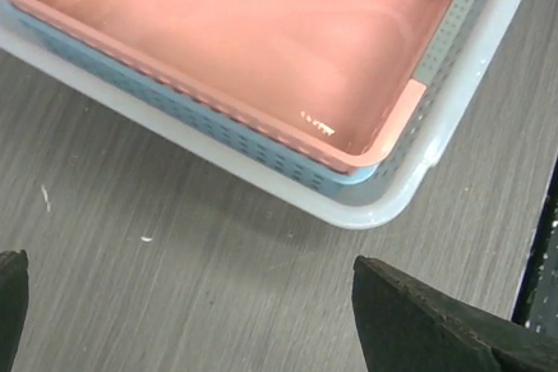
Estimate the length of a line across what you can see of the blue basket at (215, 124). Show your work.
Physical size ≈ 23.3 cm
Edges: (43, 45), (358, 184)
Size in the image = sqrt((358 - 43)^2 + (184 - 45)^2) = 344 px
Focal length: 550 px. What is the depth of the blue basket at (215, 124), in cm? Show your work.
Depth = focal length * physical size / size in the image = 550 * 23.3 / 344 = 37.3 cm
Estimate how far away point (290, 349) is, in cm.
41.7
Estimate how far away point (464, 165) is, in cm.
43.7
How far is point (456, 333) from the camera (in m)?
0.090
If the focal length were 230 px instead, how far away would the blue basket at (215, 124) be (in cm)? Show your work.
Depth = focal length * physical size / size in the image = 230 * 23.3 / 344 = 15.6 cm
